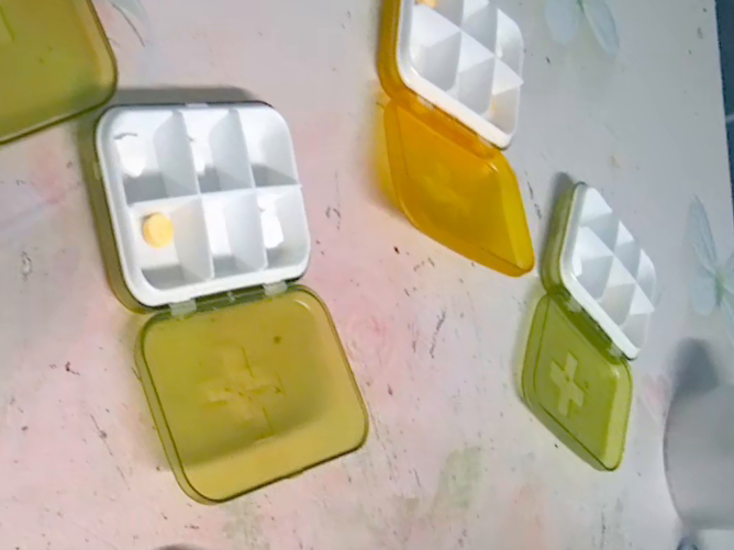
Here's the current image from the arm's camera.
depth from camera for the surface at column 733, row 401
Approximately 56.7 centimetres
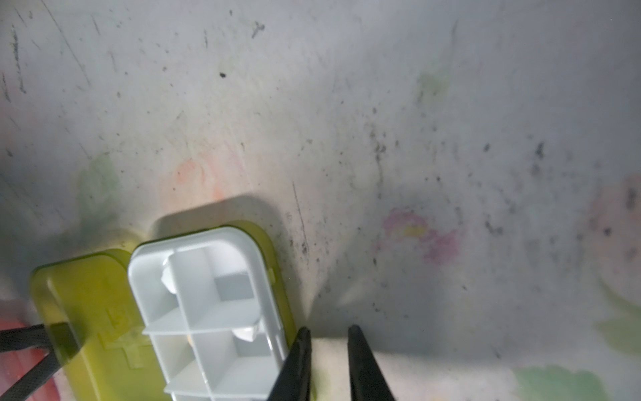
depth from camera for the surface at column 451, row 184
Approximately 7.7 centimetres
